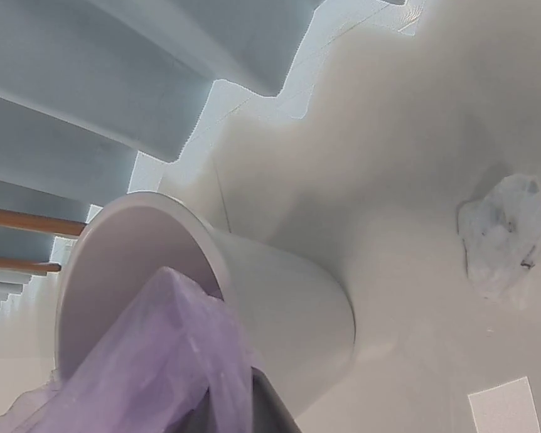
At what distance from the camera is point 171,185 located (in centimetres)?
58.7

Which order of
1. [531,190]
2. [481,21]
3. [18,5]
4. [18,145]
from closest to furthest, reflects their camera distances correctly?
[531,190], [18,5], [481,21], [18,145]

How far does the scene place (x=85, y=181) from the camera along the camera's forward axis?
56.3cm

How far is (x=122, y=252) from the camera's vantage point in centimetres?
27.8

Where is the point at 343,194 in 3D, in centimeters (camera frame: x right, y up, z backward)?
(9.2, 2.8, -40.8)

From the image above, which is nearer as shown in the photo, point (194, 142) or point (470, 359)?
point (470, 359)

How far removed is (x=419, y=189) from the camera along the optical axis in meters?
0.357

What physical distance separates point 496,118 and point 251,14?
30.6 centimetres

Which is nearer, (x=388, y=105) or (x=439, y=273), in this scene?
(x=439, y=273)

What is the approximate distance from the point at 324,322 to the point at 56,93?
1.365 feet

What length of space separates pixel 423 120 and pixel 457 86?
0.194 feet

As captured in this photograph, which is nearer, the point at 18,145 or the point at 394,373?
the point at 394,373

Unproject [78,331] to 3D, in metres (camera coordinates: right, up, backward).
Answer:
(-0.185, -0.114, -0.274)

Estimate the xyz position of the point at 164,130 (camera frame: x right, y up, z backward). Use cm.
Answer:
(-17.0, 14.1, -50.2)

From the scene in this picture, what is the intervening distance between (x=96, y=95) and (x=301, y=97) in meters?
0.294

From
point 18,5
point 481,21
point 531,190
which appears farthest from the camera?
point 481,21

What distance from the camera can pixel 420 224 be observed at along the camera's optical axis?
0.350m

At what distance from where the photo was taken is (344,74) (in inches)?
17.10

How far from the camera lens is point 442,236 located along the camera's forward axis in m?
0.334

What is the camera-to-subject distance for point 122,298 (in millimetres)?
302

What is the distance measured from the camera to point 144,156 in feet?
2.037

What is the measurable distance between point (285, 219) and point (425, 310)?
0.691 ft

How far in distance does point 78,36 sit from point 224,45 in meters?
0.191
